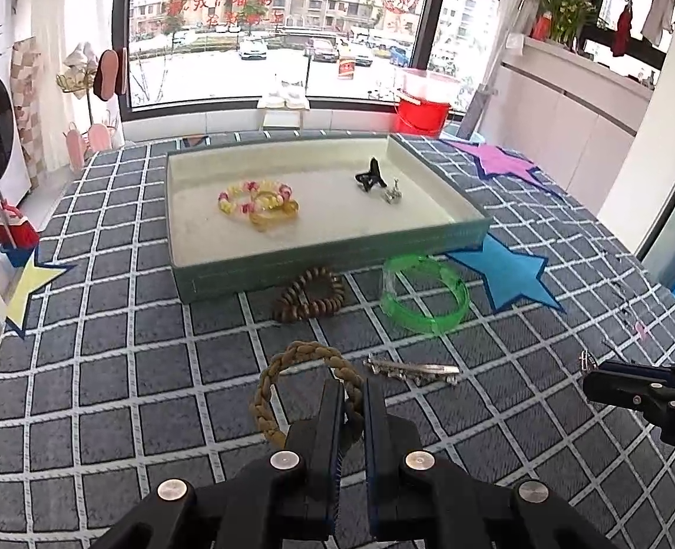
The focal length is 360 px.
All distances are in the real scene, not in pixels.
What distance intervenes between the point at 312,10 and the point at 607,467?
7.223 feet

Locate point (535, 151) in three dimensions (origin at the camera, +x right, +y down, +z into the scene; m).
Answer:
(1.097, -0.708, 1.738)

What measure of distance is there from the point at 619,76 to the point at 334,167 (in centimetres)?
164.6

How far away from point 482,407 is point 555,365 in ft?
0.285

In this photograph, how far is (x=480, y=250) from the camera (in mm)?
349

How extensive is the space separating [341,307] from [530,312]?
0.171 metres

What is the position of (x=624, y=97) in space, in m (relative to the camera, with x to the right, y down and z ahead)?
(1.277, -0.837, 1.117)

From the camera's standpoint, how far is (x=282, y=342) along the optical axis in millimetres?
235

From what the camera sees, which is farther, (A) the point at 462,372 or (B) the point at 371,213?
(B) the point at 371,213

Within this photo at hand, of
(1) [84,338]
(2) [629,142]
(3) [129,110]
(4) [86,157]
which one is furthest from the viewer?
(3) [129,110]

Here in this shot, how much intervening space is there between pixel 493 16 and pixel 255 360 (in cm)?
250.2

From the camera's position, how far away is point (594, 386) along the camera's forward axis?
0.163 m

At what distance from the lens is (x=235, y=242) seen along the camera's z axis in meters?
0.303

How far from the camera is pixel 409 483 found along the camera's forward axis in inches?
2.79

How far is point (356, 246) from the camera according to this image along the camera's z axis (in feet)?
0.918

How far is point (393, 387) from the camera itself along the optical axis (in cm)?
22.0

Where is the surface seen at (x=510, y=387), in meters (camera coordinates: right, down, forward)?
(0.122, 0.079, 0.227)

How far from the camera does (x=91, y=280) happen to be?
25.2 centimetres

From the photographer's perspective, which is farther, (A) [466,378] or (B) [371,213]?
(B) [371,213]

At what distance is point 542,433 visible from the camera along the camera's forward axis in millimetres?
199

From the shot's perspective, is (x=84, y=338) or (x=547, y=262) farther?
(x=547, y=262)

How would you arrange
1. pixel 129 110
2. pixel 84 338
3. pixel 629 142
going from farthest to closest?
pixel 129 110
pixel 629 142
pixel 84 338

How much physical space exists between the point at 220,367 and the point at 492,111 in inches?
93.15
